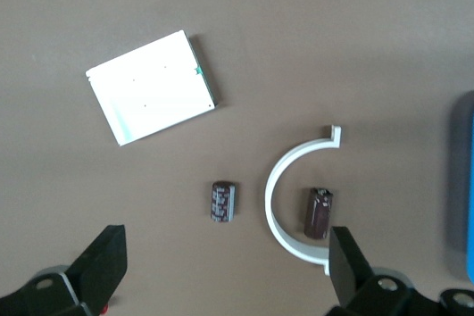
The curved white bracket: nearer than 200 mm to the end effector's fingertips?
nope
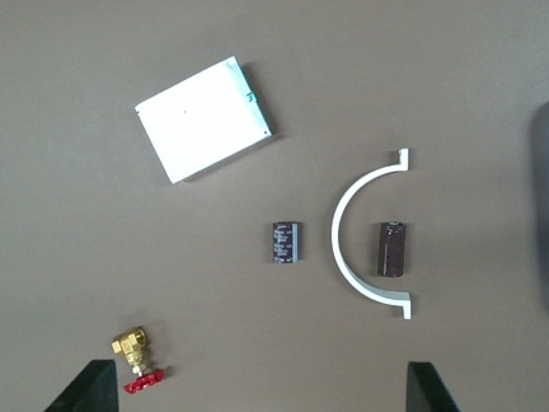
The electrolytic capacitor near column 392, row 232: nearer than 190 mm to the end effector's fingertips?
nope
